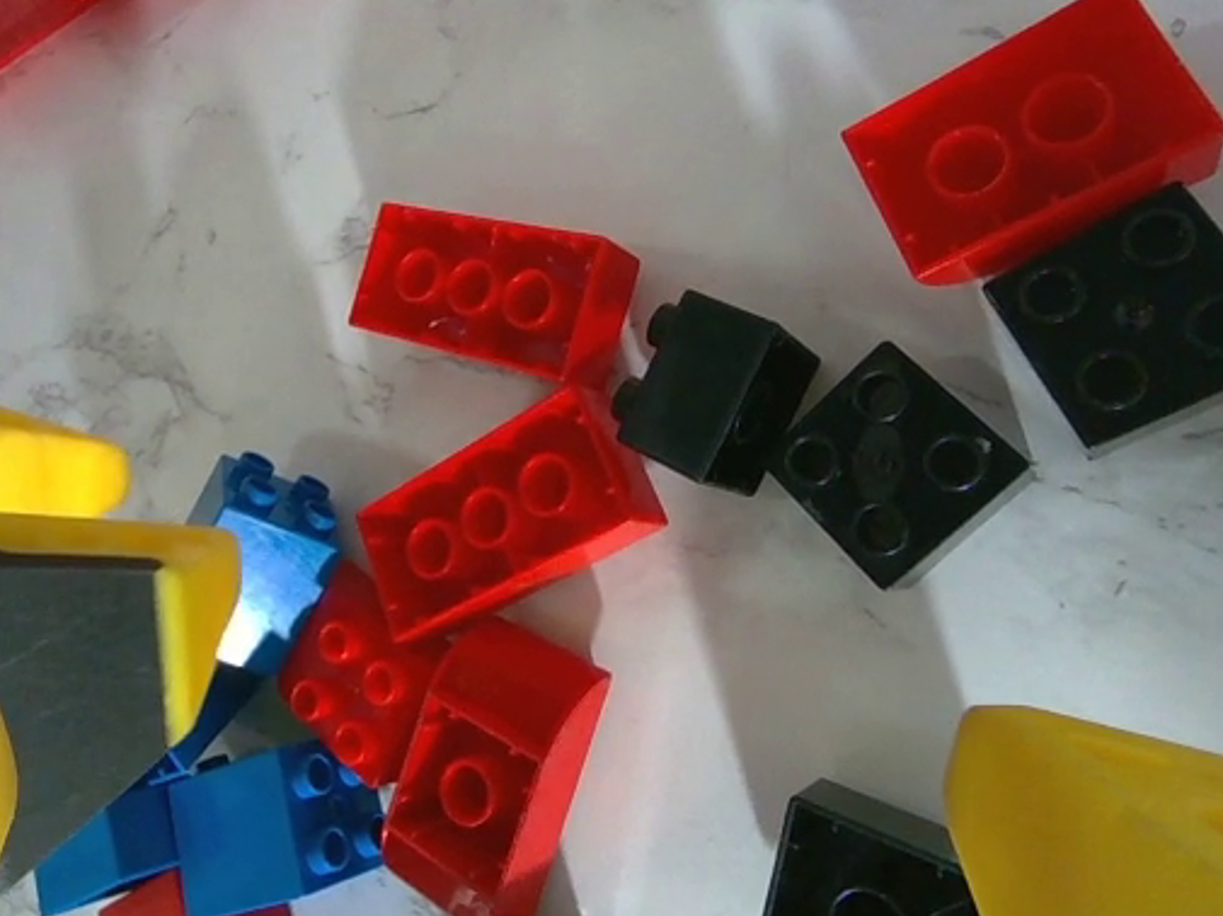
Would a small pan to the left move the blue brick near (122, 846) closer to the edge of the picture? No.
In a left-to-right scan of the image, is the blue brick near (122, 846) met after or before the midpoint? Before.
